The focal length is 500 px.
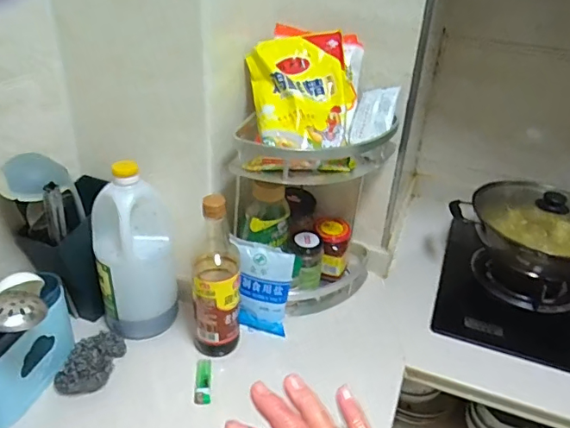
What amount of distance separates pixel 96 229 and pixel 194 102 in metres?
0.248

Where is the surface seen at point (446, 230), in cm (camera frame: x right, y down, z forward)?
(37.4, 3.9, 115.3)

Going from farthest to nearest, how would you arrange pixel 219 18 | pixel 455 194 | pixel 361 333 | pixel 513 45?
pixel 455 194
pixel 513 45
pixel 361 333
pixel 219 18

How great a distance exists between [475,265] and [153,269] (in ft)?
2.126

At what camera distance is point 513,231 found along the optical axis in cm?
97.0

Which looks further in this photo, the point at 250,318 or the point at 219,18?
the point at 250,318

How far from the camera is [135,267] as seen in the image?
29.85 inches

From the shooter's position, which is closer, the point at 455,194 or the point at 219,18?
the point at 219,18

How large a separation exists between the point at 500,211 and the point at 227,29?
2.145ft

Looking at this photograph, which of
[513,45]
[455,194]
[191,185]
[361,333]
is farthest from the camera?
[455,194]

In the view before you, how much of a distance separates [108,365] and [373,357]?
16.93 inches

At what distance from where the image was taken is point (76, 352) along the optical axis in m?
0.749

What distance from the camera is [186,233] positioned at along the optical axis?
838 millimetres

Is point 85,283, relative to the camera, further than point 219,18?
Yes

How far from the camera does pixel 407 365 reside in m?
0.820

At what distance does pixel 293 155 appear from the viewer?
732 millimetres

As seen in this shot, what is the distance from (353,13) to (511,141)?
0.641 meters

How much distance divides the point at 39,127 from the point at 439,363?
74.1 centimetres

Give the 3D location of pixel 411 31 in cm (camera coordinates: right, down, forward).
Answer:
(19.8, -28.5, 77.6)

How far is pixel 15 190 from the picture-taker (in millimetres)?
651

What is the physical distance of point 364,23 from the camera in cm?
80.1

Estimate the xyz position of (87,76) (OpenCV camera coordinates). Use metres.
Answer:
(-0.302, -0.211, 0.766)

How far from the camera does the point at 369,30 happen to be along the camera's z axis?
2.641 feet
